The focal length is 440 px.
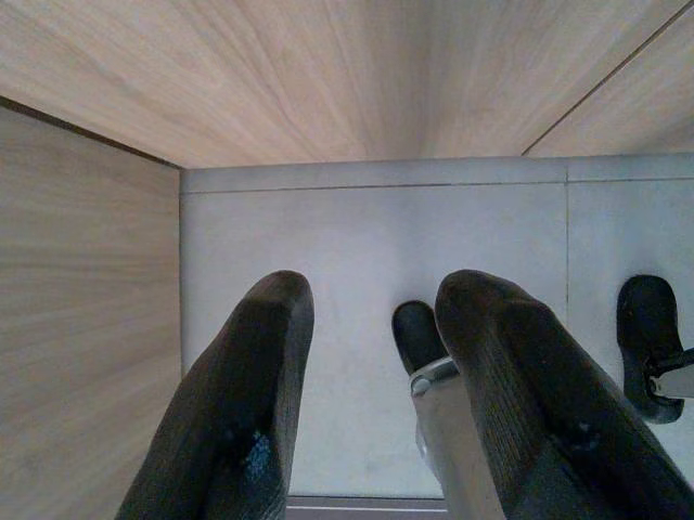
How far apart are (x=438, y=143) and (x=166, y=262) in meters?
0.418

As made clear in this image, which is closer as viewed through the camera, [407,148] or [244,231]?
[407,148]

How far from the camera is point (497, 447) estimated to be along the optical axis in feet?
0.239

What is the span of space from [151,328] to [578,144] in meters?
0.601

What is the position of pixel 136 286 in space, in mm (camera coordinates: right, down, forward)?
(-276, 34, 567)

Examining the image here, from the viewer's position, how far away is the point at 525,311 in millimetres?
72

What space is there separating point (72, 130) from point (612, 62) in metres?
0.491

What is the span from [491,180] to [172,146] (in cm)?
43.1

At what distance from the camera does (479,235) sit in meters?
0.644

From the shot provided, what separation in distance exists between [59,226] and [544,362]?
495 millimetres

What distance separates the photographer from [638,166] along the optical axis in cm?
61.3

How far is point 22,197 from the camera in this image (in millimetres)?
398

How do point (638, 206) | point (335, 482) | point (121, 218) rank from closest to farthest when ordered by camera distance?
point (121, 218), point (638, 206), point (335, 482)

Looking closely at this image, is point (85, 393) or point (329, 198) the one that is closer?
point (85, 393)

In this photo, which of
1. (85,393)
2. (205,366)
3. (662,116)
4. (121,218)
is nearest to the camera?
(205,366)

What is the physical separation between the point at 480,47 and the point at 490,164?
0.377m

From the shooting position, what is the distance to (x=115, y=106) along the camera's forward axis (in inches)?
15.22

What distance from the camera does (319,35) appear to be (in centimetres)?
26.3

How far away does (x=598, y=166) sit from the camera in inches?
24.37

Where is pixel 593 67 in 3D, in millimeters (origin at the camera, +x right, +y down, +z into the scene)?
(172, -137, 310)

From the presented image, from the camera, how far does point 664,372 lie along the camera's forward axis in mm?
580

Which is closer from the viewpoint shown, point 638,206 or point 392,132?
point 392,132

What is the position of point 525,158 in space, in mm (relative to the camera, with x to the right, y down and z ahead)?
(250, -146, 630)
